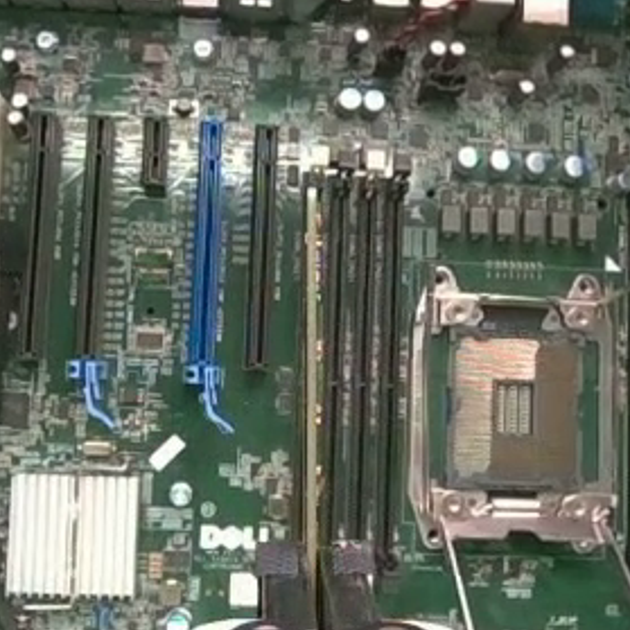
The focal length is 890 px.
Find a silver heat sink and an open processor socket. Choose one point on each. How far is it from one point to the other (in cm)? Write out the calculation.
Silver heat sink: pixel (73, 536), depth ~ 30.9 cm
Open processor socket: pixel (513, 412), depth ~ 32.9 cm
Offset across the image ~ 16.4 cm
Depth offset = 32.9 - 30.9 = 2.0 cm
Straight-line distance = sqrt(offset across the image**2 + depth offset**2) = sqrt(16.4**2 + 2.0**2) = 16.5 cm
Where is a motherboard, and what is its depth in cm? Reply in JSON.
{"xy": [138, 425], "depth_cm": 32.1}
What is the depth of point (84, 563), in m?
0.308
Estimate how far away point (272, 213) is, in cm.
32.9
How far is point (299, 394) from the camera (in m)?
0.328
